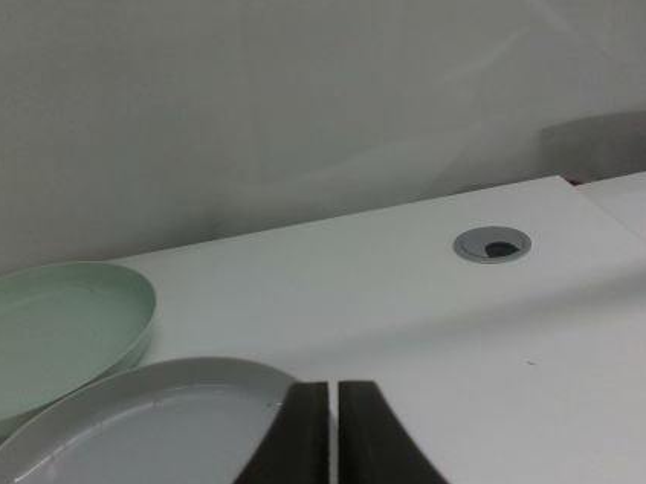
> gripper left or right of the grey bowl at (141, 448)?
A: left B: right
B
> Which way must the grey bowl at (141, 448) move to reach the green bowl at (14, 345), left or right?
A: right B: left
B
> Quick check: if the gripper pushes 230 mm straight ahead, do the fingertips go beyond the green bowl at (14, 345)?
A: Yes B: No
B
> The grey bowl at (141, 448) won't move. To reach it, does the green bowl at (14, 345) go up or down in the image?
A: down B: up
A
